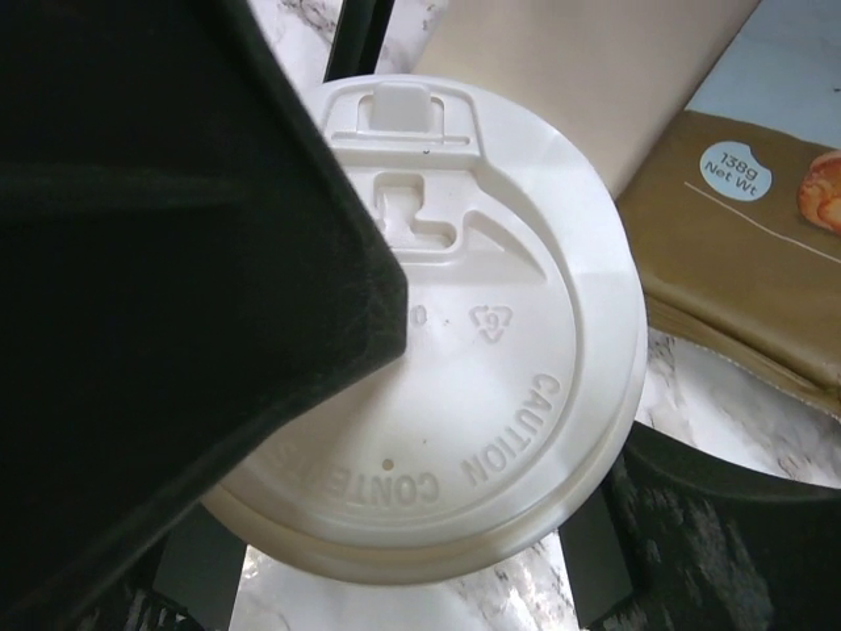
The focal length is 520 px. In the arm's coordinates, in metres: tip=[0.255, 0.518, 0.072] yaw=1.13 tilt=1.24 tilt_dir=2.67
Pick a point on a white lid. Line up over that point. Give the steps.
White lid: pixel (434, 469)
Spot straight below the gripper: (402, 386)
Error right in the image ≈ 0.002 m
Error up in the image ≈ -0.029 m
Image right, in the arm's axes = (cos(yaw), sin(yaw)) = (cos(1.13), sin(1.13)) = (0.427, 0.904)
Image up, in the arm's axes = (-sin(yaw), cos(yaw)) = (-0.904, 0.427)
Move = error right * image right + error up * image up = 0.002 * (0.427, 0.904) + (-0.029) * (-0.904, 0.427) = (0.027, -0.011) m
New position = tip + move = (0.255, 0.518) + (0.027, -0.011) = (0.282, 0.507) m
Distance to move = sqrt(0.027^2 + (-0.011)^2) = 0.029 m
Lined up before the move (within 0.02 m)? 0.029 >= 0.02, so no
